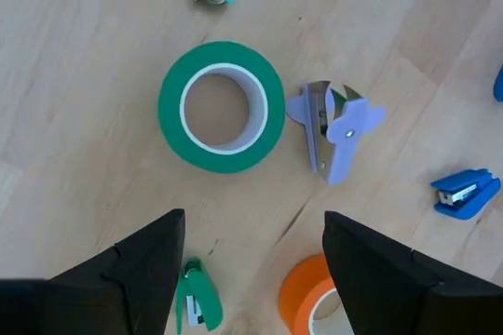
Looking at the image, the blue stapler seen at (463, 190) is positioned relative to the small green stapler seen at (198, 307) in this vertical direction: up.
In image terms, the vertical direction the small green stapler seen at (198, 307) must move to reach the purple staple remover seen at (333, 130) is up.
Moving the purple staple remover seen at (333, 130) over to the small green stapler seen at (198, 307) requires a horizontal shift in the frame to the left.
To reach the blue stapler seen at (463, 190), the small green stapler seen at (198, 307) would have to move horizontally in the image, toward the right.
